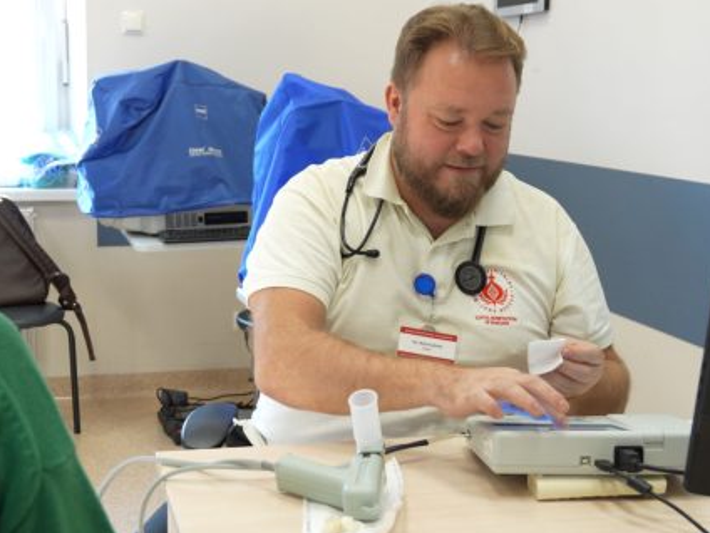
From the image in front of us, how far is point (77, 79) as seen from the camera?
4.31 meters

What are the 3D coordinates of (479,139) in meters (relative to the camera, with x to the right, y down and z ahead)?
(0.22, -0.22, 1.87)

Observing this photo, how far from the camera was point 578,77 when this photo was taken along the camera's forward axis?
124 inches

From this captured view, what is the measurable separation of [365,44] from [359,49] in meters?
0.04

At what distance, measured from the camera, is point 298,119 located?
107 inches

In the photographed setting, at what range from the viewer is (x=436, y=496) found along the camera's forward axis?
1.37 m

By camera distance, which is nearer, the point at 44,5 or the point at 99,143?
the point at 99,143

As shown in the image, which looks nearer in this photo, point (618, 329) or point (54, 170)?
point (618, 329)

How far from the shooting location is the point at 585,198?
3153 millimetres

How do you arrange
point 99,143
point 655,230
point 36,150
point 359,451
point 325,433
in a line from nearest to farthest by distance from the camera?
point 359,451
point 325,433
point 655,230
point 99,143
point 36,150

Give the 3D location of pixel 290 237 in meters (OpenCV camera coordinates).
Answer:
(-0.11, -0.05, 1.82)

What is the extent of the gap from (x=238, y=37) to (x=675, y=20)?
199cm

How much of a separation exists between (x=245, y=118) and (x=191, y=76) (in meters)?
0.24

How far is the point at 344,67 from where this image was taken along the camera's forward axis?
435 cm

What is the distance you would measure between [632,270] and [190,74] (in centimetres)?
173

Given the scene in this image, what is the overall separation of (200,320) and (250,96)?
1.02 metres

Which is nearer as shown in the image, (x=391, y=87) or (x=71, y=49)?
(x=391, y=87)

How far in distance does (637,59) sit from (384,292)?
4.58ft

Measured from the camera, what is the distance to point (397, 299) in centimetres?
182

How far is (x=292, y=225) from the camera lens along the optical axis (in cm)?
183

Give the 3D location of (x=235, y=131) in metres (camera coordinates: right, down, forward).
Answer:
(-0.43, -0.49, 3.78)

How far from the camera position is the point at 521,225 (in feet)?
6.33

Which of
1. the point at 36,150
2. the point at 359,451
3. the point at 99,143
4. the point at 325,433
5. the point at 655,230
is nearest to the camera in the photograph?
the point at 359,451
